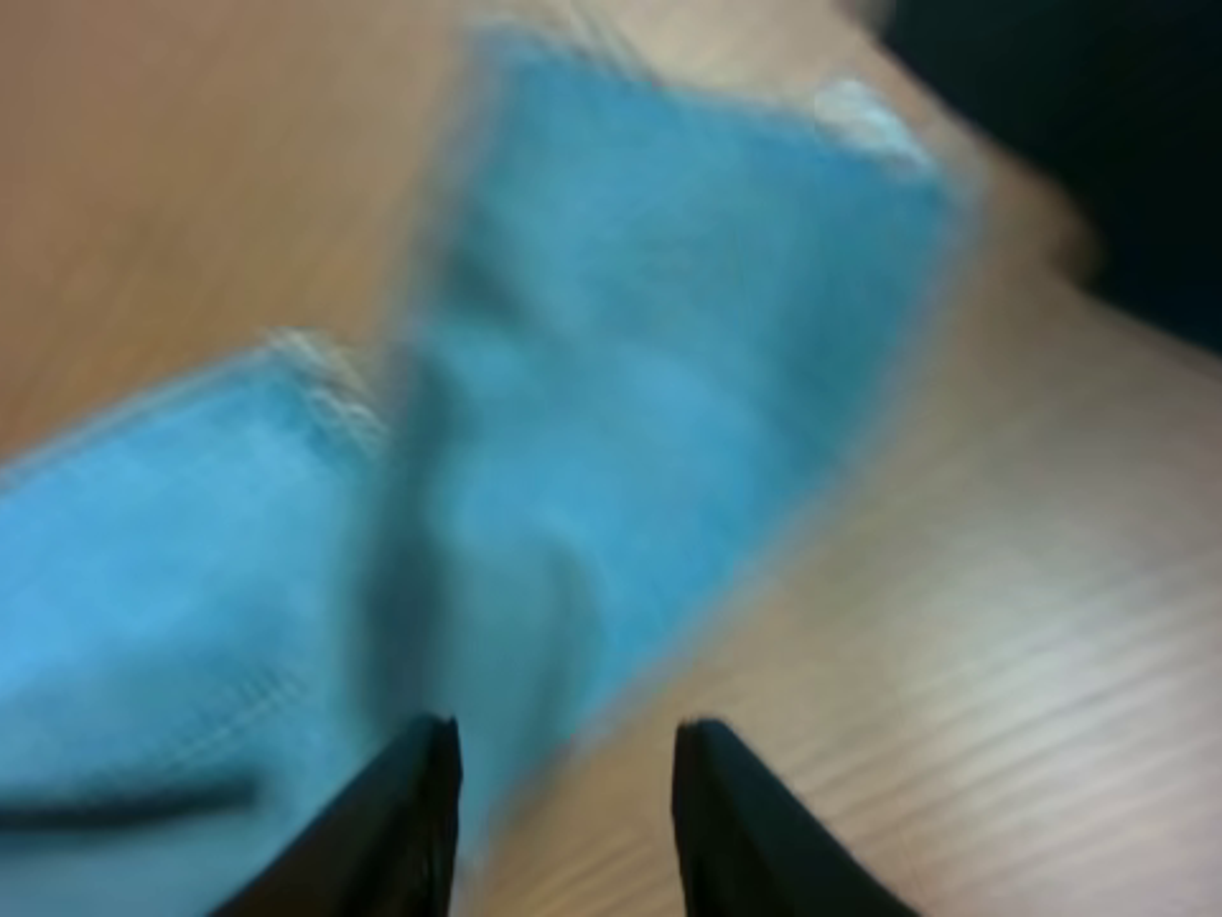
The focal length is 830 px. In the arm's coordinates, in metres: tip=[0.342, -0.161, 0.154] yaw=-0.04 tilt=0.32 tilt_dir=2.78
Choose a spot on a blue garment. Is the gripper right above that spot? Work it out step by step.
Blue garment: pixel (227, 584)
Spot straight below the gripper: (732, 405)
Gap right in the image ~ -0.192 m
Gap up in the image ~ -0.091 m
Image right, in the arm's axes = (cos(yaw), sin(yaw)) = (cos(-0.04), sin(-0.04)) = (0.999, -0.040)
Image up, in the arm's axes = (-sin(yaw), cos(yaw)) = (0.040, 0.999)
Move = gap right * image right + gap up * image up = -0.192 * (0.999, -0.040) + (-0.091) * (0.040, 0.999) = (-0.195, -0.083) m
New position = tip + move = (0.342, -0.161) + (-0.195, -0.083) = (0.147, -0.244) m
Length of the move = sqrt((-0.195)**2 + (-0.083)**2) = 0.212 m
Lined up (within 0.02 m)? 0.212 >= 0.02, so no
